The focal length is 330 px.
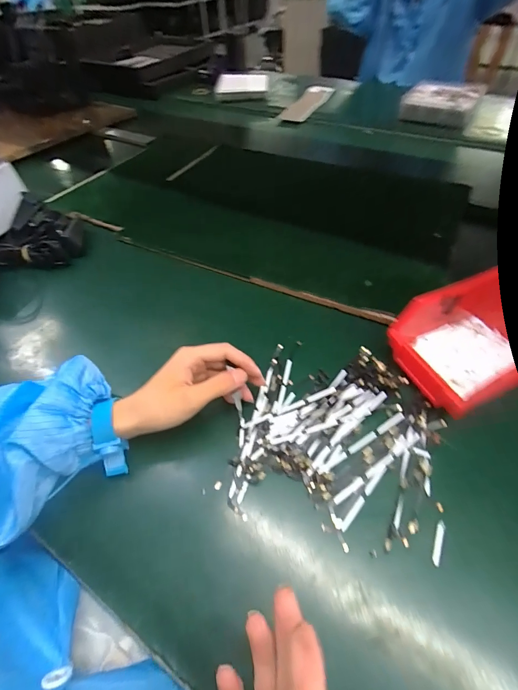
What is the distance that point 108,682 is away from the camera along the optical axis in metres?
0.272

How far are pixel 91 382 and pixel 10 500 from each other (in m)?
0.112

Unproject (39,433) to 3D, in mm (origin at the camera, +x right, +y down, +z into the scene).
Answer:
(-176, 71, 265)

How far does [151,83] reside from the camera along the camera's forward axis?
1123 millimetres

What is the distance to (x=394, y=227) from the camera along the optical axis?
2.374 ft

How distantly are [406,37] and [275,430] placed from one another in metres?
1.455

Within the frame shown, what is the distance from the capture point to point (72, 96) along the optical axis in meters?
1.046

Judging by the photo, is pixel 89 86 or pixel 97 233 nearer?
pixel 97 233

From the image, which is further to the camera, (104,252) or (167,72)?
(167,72)

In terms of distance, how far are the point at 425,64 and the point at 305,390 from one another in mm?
1311

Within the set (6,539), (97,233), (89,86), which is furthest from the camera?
(89,86)

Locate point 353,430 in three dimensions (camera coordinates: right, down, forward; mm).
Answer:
(92, 83, 321)

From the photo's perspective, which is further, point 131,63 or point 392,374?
point 131,63

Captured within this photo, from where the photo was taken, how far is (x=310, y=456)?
12.10 inches

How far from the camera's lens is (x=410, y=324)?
0.353m

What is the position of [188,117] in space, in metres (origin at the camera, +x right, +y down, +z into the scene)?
(-0.209, -0.680, 0.990)

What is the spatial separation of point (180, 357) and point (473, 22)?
4.484ft

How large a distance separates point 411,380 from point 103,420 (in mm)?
300

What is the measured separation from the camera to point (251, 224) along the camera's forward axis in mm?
586

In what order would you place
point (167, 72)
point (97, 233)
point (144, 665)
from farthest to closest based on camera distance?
point (167, 72) > point (97, 233) > point (144, 665)

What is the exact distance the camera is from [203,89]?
1120 mm

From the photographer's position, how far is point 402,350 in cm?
34.5

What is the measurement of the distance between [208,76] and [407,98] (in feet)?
2.190
